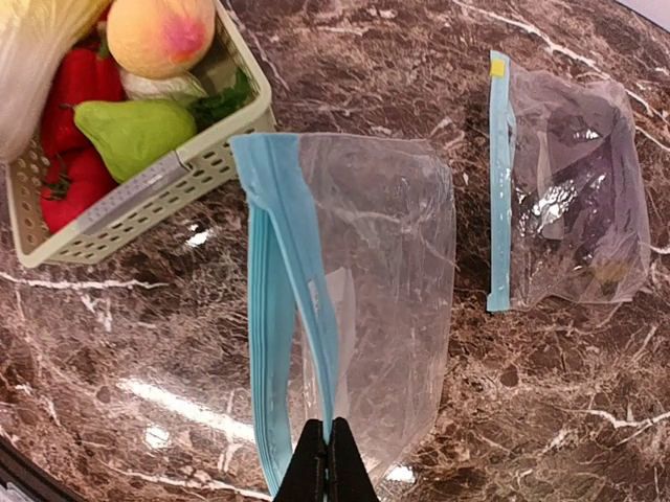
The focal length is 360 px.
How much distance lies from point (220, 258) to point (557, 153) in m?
0.26

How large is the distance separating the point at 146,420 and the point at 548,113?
392 mm

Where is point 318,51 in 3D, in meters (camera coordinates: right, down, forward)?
(-0.006, -0.176, 0.282)

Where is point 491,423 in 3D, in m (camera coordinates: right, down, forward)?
(0.124, 0.128, 0.228)

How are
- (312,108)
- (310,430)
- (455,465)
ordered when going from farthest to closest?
(312,108) > (455,465) > (310,430)

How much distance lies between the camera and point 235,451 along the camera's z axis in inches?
9.43

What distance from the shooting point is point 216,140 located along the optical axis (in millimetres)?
185

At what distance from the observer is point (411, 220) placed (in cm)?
23.6

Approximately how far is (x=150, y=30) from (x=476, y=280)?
274mm

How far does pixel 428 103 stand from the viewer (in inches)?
10.52

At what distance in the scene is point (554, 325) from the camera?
234 mm

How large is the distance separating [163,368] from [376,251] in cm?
18.6

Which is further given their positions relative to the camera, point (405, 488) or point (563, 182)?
point (405, 488)

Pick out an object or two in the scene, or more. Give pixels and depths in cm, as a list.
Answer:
- zip-top bag (366, 303): 22.5 cm

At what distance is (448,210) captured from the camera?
0.25 metres

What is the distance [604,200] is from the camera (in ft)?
0.62

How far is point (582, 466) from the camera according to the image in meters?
0.21

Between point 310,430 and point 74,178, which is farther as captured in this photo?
point 74,178
